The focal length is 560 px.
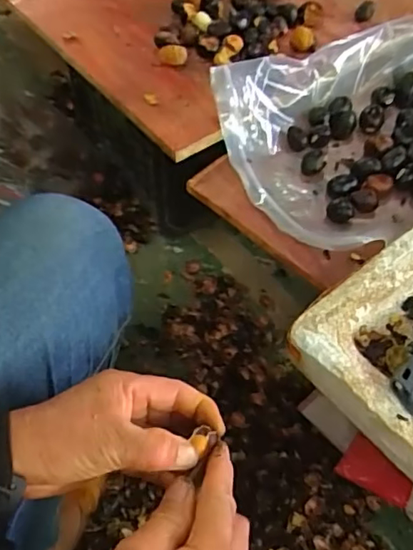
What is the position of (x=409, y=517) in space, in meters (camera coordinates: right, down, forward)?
(0.254, 0.306, 0.693)

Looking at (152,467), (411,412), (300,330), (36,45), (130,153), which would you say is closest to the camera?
(152,467)

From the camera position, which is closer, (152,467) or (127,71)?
(152,467)

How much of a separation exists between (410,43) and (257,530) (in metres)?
0.565

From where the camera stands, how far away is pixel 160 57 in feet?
1.925

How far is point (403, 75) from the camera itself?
603mm

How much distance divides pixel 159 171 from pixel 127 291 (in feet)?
1.628

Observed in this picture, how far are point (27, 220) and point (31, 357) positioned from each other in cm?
10.5

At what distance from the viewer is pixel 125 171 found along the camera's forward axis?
1007 mm

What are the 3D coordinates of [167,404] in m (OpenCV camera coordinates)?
(-0.026, 0.084, 0.354)

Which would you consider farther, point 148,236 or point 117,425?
point 148,236

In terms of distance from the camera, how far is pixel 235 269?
0.958 metres

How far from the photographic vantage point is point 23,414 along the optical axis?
12.92 inches

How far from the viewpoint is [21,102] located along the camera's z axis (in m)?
0.923

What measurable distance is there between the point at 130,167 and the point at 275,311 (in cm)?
35.3

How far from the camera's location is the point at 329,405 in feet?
2.473

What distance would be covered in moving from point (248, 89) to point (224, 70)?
27mm

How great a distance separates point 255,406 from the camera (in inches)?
30.21

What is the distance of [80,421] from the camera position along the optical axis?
0.317 m

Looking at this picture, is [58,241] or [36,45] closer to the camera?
[58,241]

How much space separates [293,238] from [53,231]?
19.7 cm

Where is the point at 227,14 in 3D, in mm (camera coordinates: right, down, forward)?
(20, -265, 611)

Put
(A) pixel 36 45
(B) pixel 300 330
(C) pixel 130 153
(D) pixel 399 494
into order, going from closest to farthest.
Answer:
1. (B) pixel 300 330
2. (D) pixel 399 494
3. (C) pixel 130 153
4. (A) pixel 36 45
